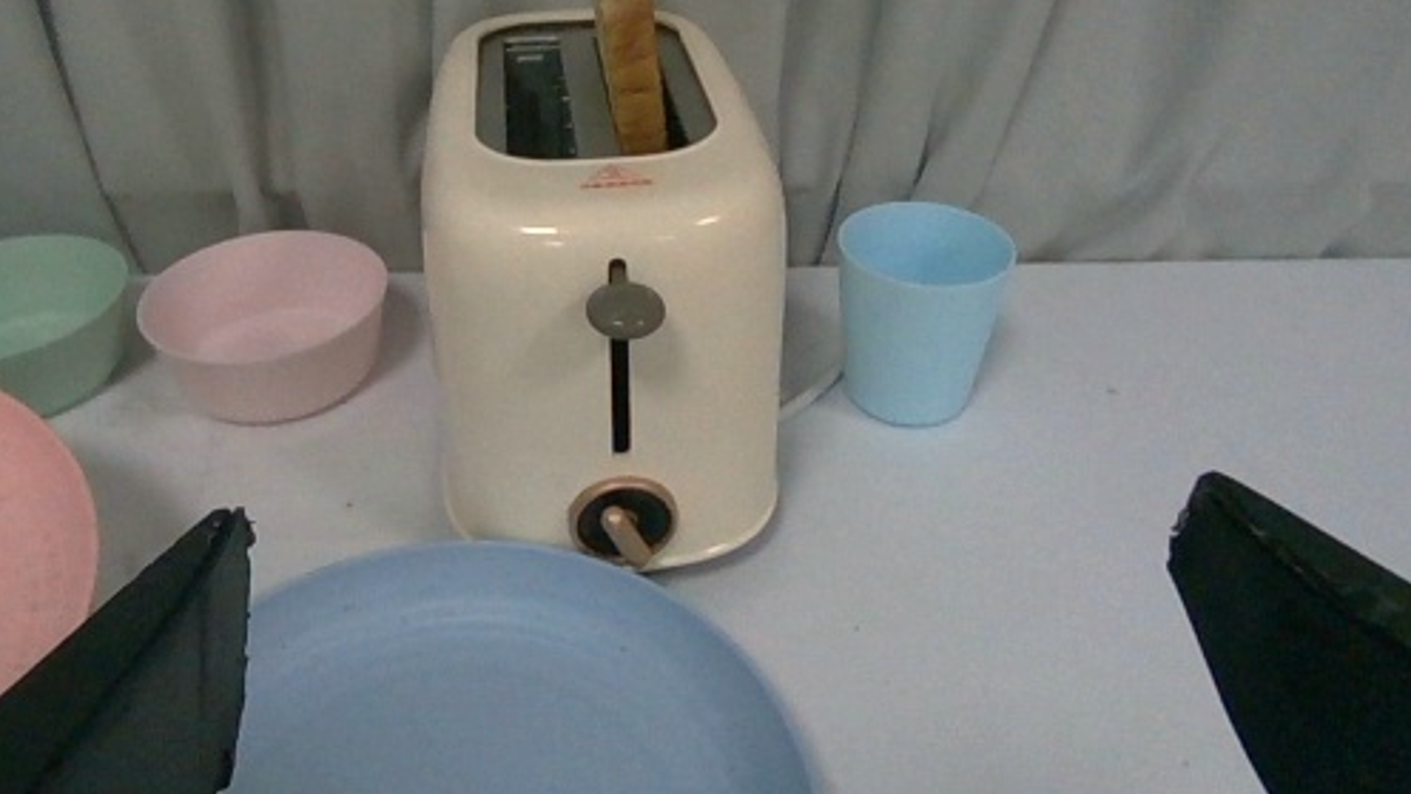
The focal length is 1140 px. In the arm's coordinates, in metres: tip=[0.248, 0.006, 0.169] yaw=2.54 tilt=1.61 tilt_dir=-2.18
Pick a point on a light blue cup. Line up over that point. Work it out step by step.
Light blue cup: pixel (925, 311)
Going straight down, the gripper lands: below the picture
Error right in the picture ≈ 0.134 m
Error up in the picture ≈ 0.333 m
Picture right, in the arm's axes = (cos(yaw), sin(yaw)) = (cos(2.54), sin(2.54)) = (-0.824, 0.566)
Picture up, in the arm's axes = (-sin(yaw), cos(yaw)) = (-0.566, -0.824)
Move = error right × picture right + error up × picture up = 0.134 × (-0.824, 0.566) + 0.333 × (-0.566, -0.824) = (-0.299, -0.199) m
Target = tip + move = (0.248, 0.006) + (-0.299, -0.199) = (-0.051, -0.193) m
Length of the move = √((-0.299)² + (-0.199)²) = 0.359 m
Lined up already (within 0.02 m)? 0.359 ≥ 0.02, so no
